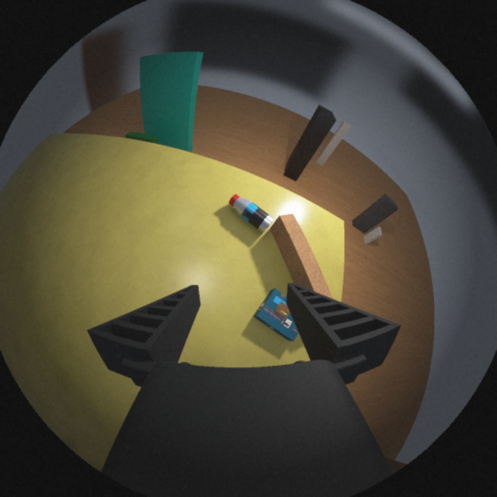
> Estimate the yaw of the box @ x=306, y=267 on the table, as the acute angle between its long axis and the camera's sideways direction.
Approx. 69 degrees
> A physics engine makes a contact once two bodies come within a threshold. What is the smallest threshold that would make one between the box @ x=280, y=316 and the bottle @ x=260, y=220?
Approx. 129 mm
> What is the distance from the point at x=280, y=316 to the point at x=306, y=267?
Approx. 111 mm
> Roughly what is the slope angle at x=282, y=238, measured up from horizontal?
Approx. 90 degrees
